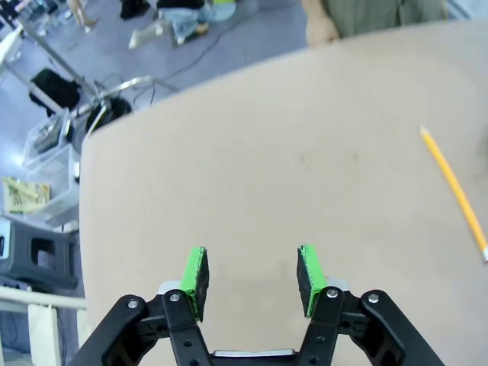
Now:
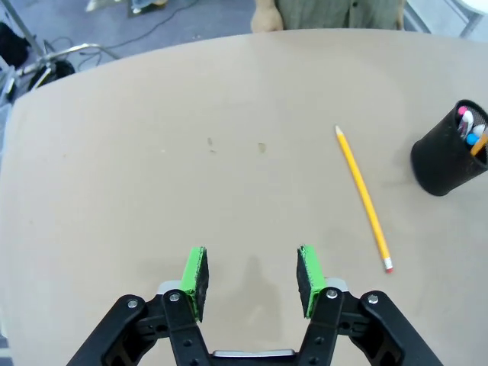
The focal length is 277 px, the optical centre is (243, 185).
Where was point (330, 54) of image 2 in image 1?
[398, 55]
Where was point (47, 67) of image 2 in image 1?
[102, 105]
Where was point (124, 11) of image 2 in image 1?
[168, 42]
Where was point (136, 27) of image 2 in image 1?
[183, 56]
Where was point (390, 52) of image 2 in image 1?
[449, 44]
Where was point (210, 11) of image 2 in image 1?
[254, 30]
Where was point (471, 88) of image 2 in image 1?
out of view
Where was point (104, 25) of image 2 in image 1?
[151, 58]
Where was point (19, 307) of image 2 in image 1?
hidden
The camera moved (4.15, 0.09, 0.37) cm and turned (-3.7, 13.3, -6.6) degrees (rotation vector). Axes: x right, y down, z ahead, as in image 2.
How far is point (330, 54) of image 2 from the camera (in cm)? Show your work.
Match in image 1: (398, 55)
Lens distortion: too large to triangulate
Depth ≈ 35.4 cm
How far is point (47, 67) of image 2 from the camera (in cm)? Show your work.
Match in image 1: (102, 105)
Lens distortion: too large to triangulate
Depth ≈ 131.2 cm
